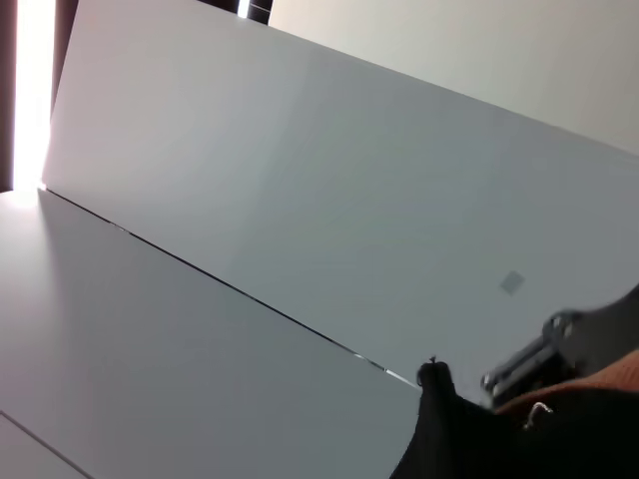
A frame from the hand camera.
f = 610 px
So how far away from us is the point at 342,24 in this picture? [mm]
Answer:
Estimated at 2155 mm.
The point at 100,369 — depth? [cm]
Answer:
About 71.1 cm from the camera.
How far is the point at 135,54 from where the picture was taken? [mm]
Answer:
Somewhere near 957 mm.
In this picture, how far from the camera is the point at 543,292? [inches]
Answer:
Looks like 30.6 in.
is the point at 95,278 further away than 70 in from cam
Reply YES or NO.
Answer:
NO
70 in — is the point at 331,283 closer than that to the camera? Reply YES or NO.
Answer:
YES
